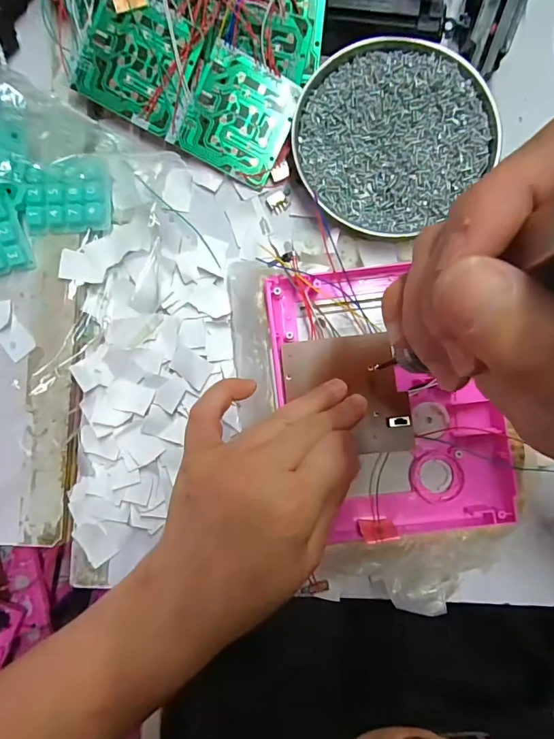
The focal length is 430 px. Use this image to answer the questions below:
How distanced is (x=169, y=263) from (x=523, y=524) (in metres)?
0.302

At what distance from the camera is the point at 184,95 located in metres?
0.293

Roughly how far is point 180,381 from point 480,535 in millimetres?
215

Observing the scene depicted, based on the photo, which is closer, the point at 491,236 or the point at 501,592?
the point at 491,236

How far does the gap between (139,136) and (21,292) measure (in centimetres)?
13.9

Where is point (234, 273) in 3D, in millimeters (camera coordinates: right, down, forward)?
(-28, -63, 286)

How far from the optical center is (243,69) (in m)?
0.291

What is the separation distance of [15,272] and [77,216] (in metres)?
0.060

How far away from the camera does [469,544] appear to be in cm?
26.3

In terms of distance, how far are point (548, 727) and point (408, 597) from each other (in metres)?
0.100

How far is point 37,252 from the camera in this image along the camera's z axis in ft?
0.986

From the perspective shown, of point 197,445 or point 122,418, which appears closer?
point 197,445

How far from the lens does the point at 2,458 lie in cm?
28.9

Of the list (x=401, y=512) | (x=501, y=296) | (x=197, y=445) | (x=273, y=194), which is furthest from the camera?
(x=273, y=194)

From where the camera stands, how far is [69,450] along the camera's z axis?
294 mm

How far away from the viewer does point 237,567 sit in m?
0.193

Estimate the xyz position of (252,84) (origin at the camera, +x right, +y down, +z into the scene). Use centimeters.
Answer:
(-1.7, -19.3, 29.3)

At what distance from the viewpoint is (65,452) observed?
29.3cm

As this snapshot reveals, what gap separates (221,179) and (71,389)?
18.1cm

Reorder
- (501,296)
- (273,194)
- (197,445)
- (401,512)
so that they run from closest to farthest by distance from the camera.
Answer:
(501,296)
(197,445)
(401,512)
(273,194)

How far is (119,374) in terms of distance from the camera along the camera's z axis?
30.1 cm

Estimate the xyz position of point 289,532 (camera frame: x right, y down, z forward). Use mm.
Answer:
(6, 72, 192)
